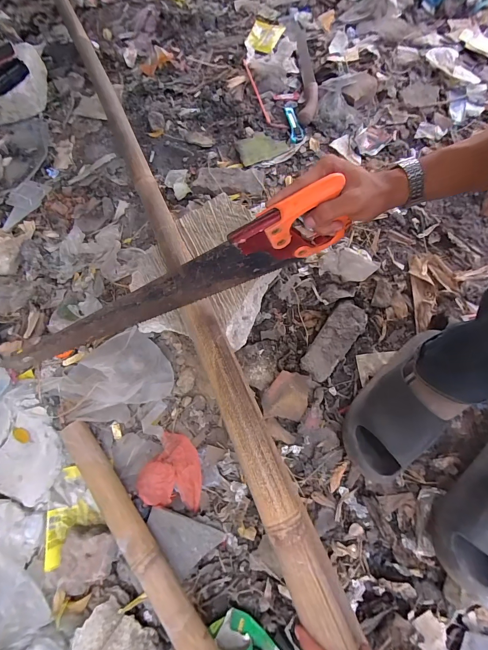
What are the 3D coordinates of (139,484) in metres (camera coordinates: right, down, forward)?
(-0.179, 0.271, 0.540)

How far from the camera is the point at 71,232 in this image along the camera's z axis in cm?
68.7

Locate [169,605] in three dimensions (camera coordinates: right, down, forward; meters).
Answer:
(-0.107, 0.396, 0.459)

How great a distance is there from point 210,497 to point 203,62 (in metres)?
1.084

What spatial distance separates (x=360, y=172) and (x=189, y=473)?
514 mm

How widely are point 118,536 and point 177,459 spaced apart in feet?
0.448

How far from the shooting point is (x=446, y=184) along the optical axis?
0.363 meters

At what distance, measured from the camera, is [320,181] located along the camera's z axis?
13.79 inches

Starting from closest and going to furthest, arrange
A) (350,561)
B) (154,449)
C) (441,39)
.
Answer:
(350,561) < (154,449) < (441,39)

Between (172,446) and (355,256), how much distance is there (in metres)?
0.478

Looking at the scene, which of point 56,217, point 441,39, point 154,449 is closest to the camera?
point 154,449

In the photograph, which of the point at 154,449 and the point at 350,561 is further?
the point at 154,449

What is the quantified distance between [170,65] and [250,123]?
1.011 feet

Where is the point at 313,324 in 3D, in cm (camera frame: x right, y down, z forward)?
(13.2, -0.3, 59.3)

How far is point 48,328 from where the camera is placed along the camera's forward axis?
63.3 centimetres

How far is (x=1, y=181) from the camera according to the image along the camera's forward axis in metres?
0.753

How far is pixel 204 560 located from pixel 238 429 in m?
0.287

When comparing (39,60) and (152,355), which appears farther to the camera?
(39,60)

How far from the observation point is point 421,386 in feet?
1.616

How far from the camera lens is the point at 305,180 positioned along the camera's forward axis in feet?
1.168

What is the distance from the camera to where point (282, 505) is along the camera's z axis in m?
0.381

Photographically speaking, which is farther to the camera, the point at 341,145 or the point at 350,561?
the point at 341,145

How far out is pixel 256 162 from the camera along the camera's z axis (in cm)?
71.2
